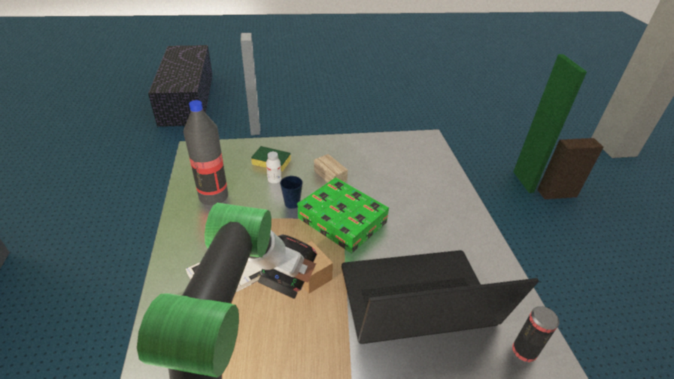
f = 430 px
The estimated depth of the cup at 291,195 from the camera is 1.21 m.
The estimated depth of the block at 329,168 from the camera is 1.34 m.
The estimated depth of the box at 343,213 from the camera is 1.16 m.
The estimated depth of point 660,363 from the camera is 1.77 m.
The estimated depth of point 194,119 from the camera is 1.09 m.
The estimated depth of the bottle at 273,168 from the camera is 1.30 m.
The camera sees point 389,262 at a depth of 1.09 m.
